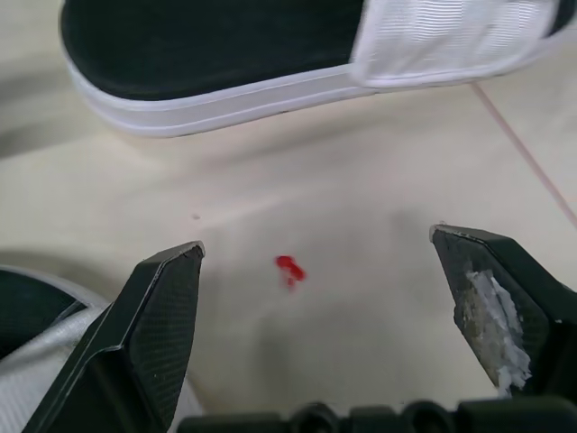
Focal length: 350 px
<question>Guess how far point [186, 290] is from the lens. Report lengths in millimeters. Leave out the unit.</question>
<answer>88</answer>
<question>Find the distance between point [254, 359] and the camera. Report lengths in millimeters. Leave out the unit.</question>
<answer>128</answer>
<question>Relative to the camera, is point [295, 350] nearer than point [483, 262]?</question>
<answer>no</answer>
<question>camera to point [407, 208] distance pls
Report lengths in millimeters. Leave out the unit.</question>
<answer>163</answer>
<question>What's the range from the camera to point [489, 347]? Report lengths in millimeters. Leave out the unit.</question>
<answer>74</answer>
